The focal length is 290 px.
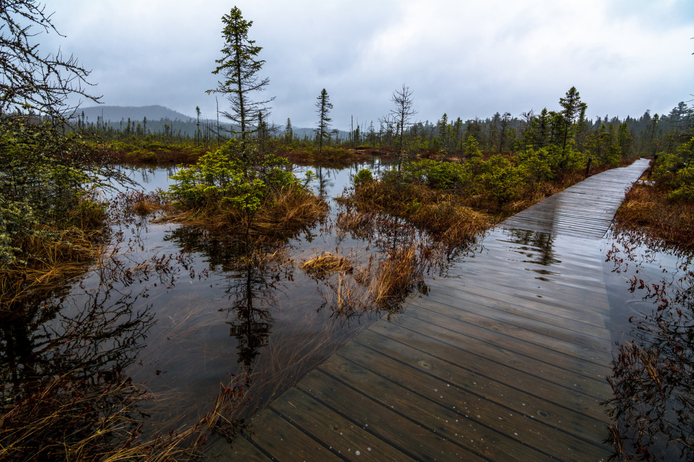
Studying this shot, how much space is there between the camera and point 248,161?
37.5 feet

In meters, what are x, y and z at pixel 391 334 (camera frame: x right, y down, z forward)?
(0.54, 1.25, 3.48)

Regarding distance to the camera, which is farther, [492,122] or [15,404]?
[492,122]

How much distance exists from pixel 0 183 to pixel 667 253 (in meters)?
13.2

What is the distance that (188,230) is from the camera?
29.7 ft

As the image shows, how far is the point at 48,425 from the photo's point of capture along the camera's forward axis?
2.31 meters

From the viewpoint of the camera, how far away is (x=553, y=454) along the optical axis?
200cm

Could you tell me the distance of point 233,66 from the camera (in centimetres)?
1302

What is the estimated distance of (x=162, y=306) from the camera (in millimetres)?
4738

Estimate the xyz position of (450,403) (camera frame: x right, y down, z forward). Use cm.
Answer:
(87, 146, 242)

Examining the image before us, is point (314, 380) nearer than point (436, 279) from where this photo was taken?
Yes

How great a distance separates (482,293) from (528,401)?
207 cm

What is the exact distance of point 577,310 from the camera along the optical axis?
3930mm

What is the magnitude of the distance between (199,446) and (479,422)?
2.25m

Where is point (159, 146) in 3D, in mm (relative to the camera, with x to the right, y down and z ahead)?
(-25256, -11403, 38781)

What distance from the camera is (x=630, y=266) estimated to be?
20.0ft

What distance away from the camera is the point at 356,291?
512 centimetres

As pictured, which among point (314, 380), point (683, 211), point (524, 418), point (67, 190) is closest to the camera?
point (524, 418)

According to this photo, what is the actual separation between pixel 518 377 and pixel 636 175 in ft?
102

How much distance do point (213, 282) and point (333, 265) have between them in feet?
7.97

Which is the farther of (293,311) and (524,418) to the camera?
(293,311)

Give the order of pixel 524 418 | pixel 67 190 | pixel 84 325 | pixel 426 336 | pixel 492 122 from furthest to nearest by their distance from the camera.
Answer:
1. pixel 492 122
2. pixel 67 190
3. pixel 84 325
4. pixel 426 336
5. pixel 524 418

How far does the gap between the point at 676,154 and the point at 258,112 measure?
40517mm
